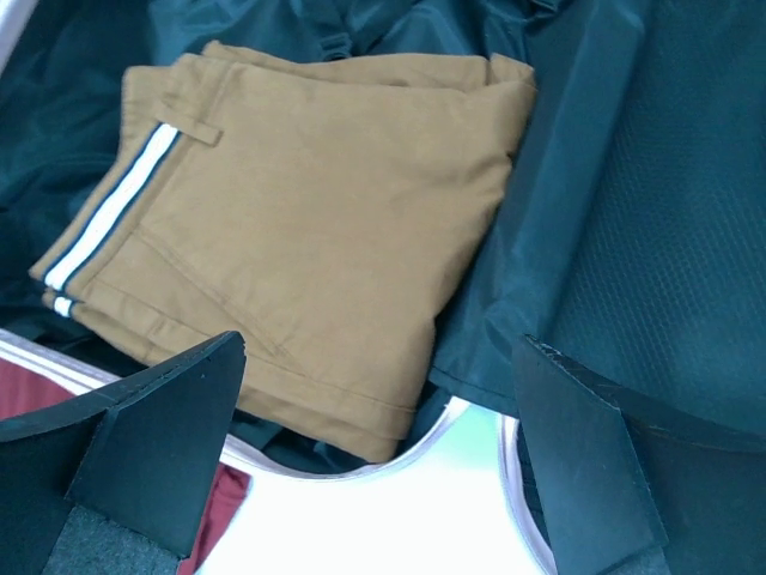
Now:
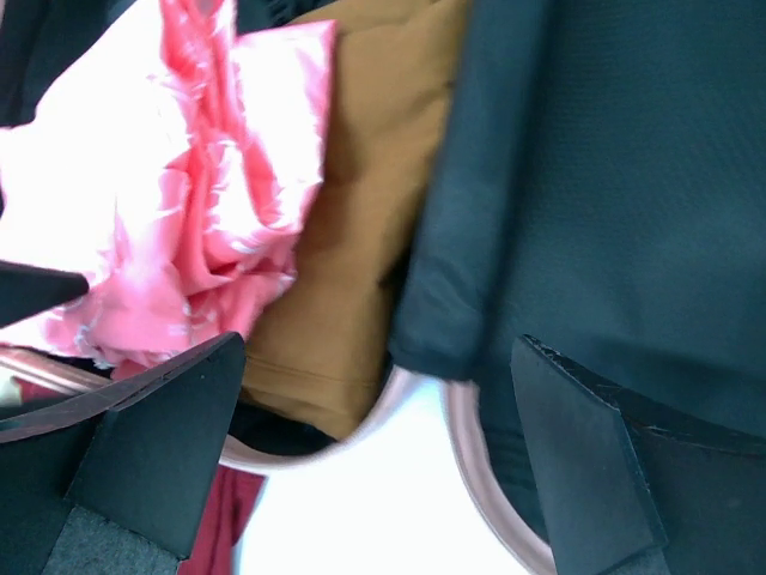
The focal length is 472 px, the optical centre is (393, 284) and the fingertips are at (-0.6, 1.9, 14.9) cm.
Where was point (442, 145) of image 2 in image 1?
[503, 203]
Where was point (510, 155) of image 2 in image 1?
[577, 224]
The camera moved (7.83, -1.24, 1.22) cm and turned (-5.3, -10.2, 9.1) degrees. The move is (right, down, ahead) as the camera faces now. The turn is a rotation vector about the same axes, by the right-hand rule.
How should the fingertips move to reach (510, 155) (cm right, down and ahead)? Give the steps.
Match in image 1: (577, 224)
Lens distortion: small
With the camera's turn undone = (577, 224) rotated by (5.3, 10.2, -9.1) degrees = (670, 132)
Disparity in x = 670 - 510 = 160 px
Pixels from centre = 670 - 393 = 277 px
Depth = (focal length × move right - pixels from centre × move ahead) / disparity = (472 × 7.83 - 277 × 1.22) / 160 = (3695.76 - 337.94) / 160 = 3357.82 / 160 = 21.0 cm
Right of the camera = (x - centre x) × depth / focal length = (510 - 393) × 21.0 / 472 = 5.2 cm
Down from the camera = (y - centre y) × depth / focal length = (155 - 284) × 21.0 / 472 = -5.7 cm
Offset = (right, down, depth) - fingertips = (5.2, -5.7, 21.0) - (-0.6, 1.9, 14.9) = (5.8, -7.6, 6.1) cm
Is that point where the fingertips would close? no
